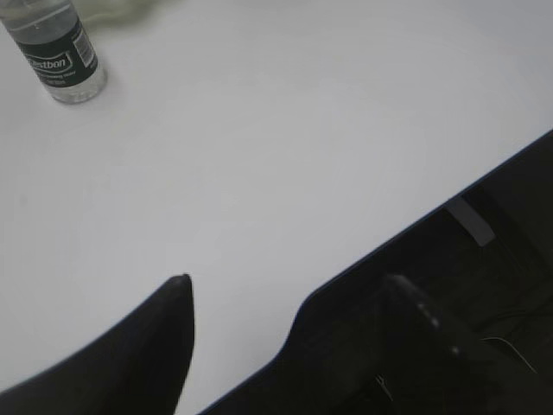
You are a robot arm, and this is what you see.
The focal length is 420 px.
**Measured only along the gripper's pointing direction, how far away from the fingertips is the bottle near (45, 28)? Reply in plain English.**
Moving straight along its axis, the tool tip reaches the level of the bottle near (45, 28) after 0.284 m.

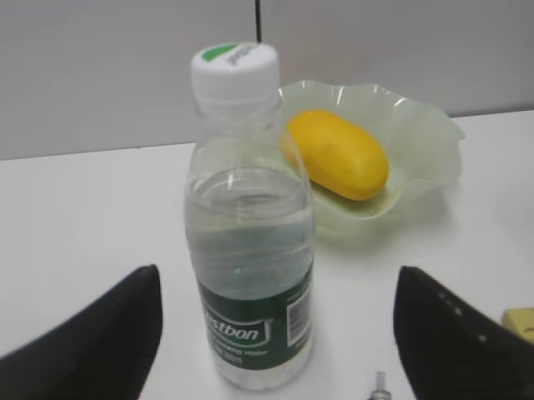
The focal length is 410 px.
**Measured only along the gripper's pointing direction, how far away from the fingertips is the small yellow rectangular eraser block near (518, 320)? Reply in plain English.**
Moving straight along its axis, the tool tip reaches the level of the small yellow rectangular eraser block near (518, 320) after 0.096 m.

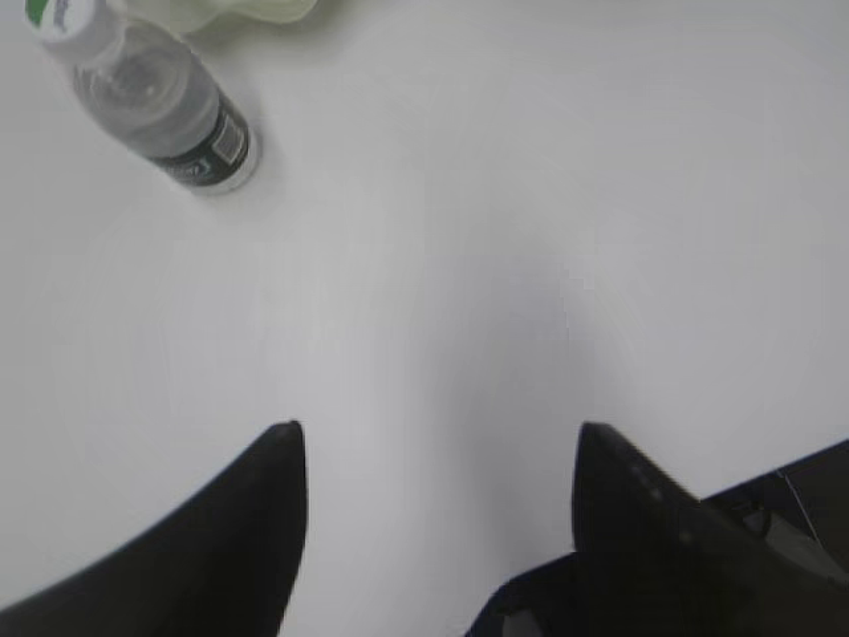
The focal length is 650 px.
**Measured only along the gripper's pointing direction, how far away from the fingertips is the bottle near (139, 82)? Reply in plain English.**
Moving straight along its axis, the tool tip reaches the level of the bottle near (139, 82) after 0.212 m.

